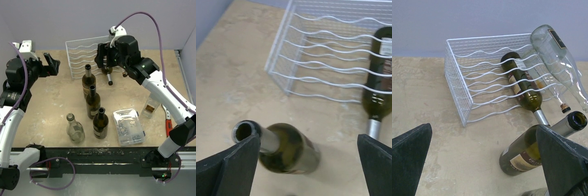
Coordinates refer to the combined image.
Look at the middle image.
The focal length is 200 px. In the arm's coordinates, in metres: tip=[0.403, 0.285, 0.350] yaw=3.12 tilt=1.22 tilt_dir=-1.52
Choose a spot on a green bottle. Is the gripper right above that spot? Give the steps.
Green bottle: at (384, 72)
Going straight down, the gripper lands at: (339, 172)
Error right in the picture ≈ 0.116 m
Error up in the picture ≈ 0.185 m
Picture right, in the arm's axes = (cos(yaw), sin(yaw)) = (cos(3.12), sin(3.12)) = (-1.000, 0.022)
Picture up, in the arm's axes = (-sin(yaw), cos(yaw)) = (-0.022, -1.000)
Move = error right × picture right + error up × picture up = 0.116 × (-1.000, 0.022) + 0.185 × (-0.022, -1.000) = (-0.120, -0.182) m
New position = tip + move = (0.403, 0.285) + (-0.120, -0.182) = (0.283, 0.103) m
Distance to move = √((-0.120)² + (-0.182)²) = 0.218 m
Lined up (within 0.02 m)? 0.218 ≥ 0.02, so no
